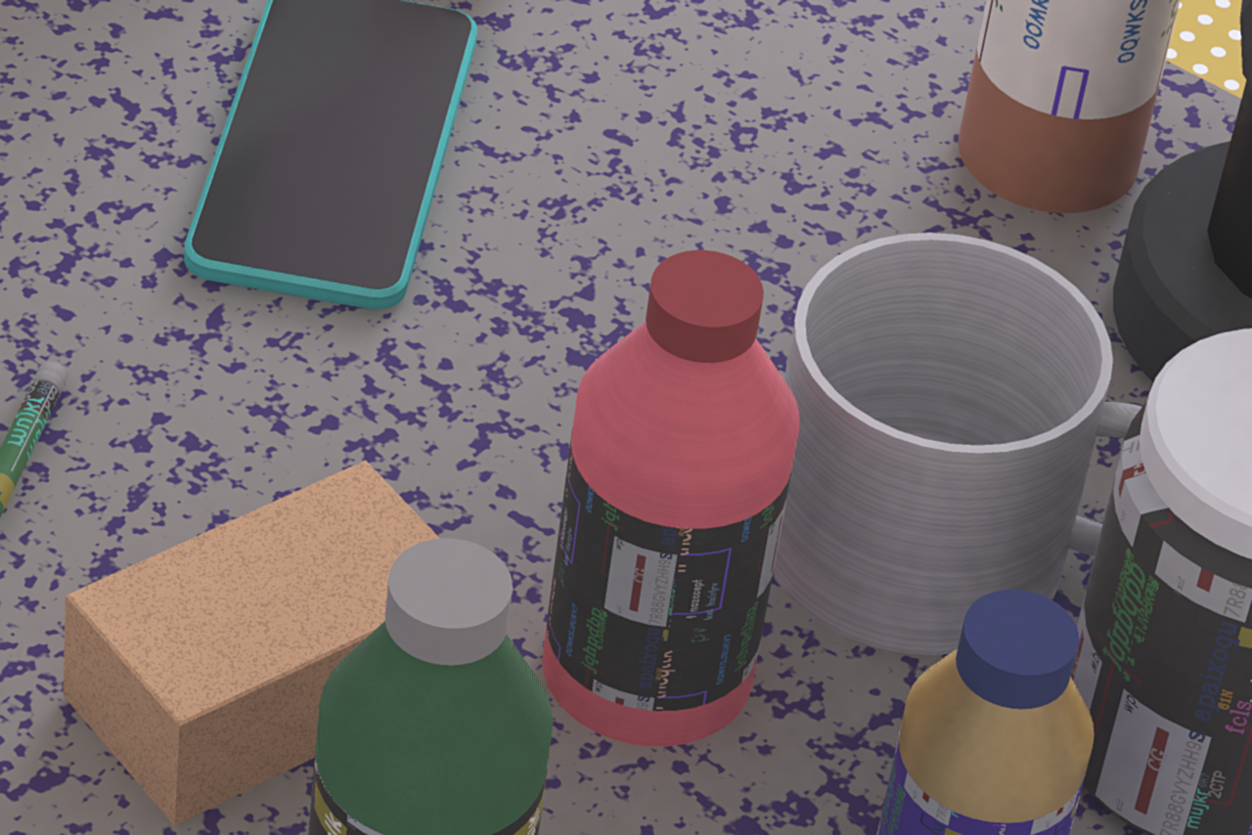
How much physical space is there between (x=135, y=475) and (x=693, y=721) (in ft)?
0.61

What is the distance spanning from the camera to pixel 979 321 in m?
1.30

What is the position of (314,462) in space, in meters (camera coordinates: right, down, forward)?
(-0.092, 0.014, 1.309)

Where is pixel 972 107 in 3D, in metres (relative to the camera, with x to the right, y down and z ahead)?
(0.112, -0.100, 1.425)

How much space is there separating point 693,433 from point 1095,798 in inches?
6.62

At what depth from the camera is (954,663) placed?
1.14 metres

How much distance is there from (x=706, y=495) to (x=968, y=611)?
82 mm

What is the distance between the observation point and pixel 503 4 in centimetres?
147.3

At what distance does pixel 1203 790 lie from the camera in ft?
3.97

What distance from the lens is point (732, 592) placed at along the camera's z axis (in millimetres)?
1205

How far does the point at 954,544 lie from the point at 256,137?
0.29 metres

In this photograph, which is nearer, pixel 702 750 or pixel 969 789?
pixel 969 789

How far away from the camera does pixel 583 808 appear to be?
122.3 cm

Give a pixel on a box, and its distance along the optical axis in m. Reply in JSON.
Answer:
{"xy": [234, 638], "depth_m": 1.198}

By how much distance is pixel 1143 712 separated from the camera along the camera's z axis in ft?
3.95

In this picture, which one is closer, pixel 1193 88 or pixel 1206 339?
pixel 1206 339

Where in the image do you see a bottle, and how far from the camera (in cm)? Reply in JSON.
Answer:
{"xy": [994, 728], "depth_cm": 113.2}

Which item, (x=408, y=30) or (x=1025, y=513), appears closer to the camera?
(x=1025, y=513)

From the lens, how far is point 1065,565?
4.300 feet
